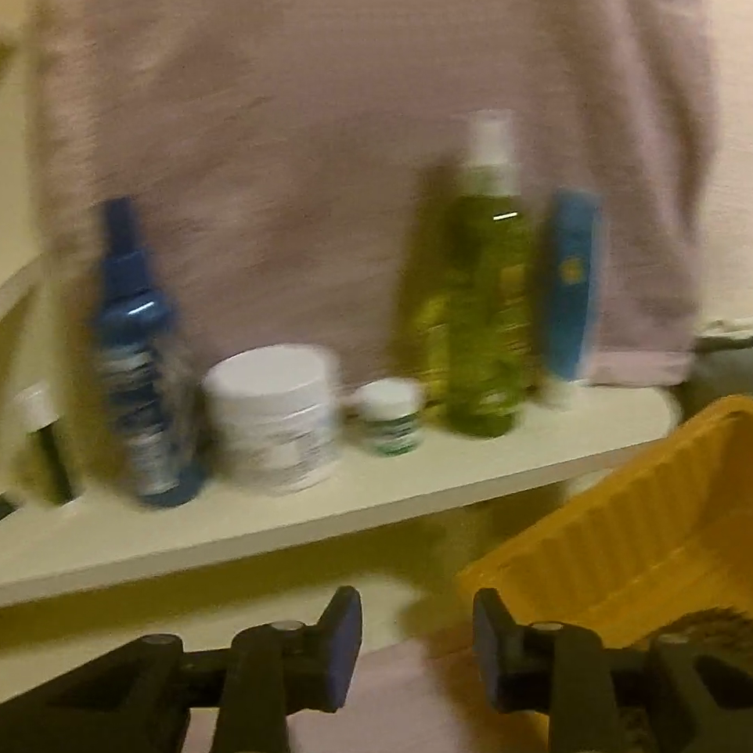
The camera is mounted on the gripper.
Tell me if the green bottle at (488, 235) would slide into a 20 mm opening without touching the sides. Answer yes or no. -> no
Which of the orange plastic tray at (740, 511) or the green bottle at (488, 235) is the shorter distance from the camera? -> green bottle
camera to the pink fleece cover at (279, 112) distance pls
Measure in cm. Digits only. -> 24.4
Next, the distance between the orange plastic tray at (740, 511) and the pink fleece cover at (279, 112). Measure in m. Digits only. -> 0.352
